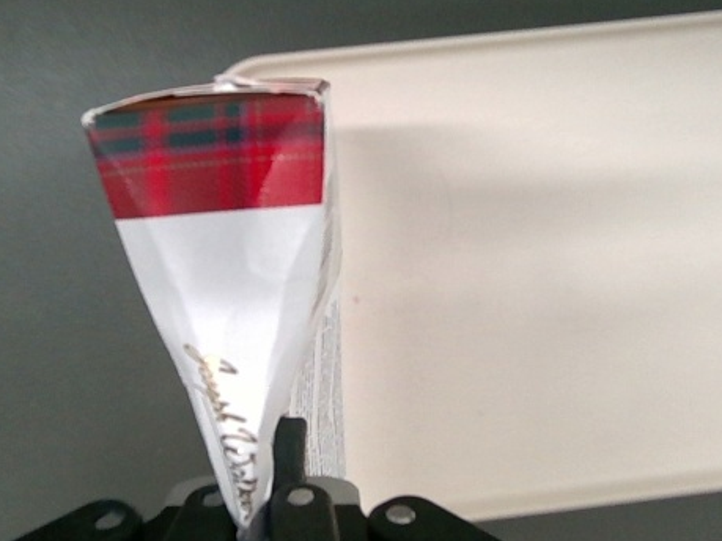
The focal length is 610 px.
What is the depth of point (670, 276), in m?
0.335
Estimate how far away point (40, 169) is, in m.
0.310
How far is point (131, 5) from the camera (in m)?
0.297
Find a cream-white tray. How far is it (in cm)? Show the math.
Location: (576, 203)
Opposite edges: (520, 32), (567, 507)
Size in pixels = √((567 − 520)² + (507 − 32)²) = 477 px
Physical size ≈ 27.0 cm
Depth = focal length × physical size / size in pixels = 610 × 27.0 / 477 = 34.5 cm
